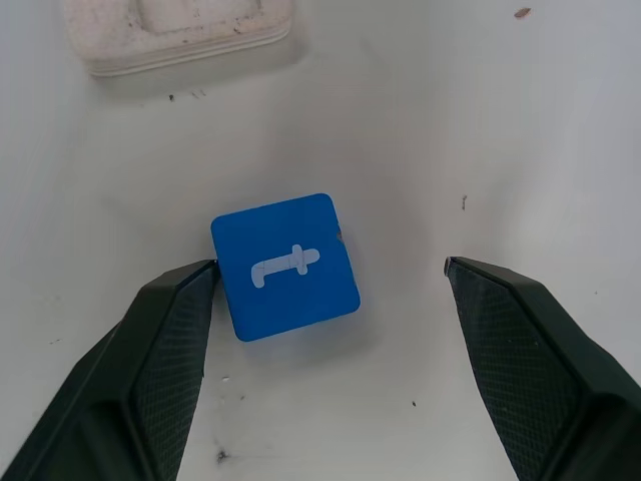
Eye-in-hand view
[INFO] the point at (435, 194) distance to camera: 12.5 cm
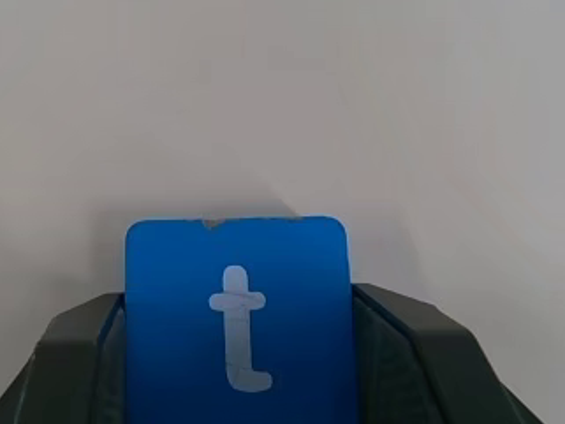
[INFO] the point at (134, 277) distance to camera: 9.3 cm
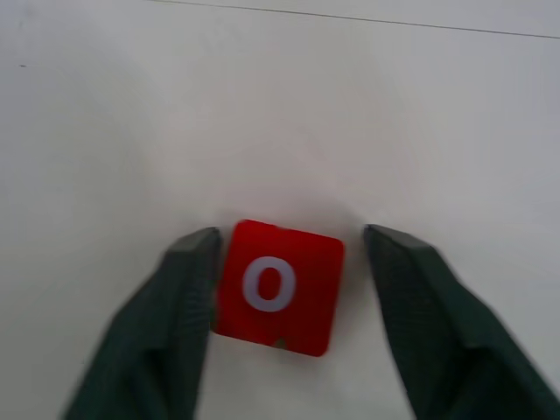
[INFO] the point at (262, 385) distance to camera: 9.8 cm
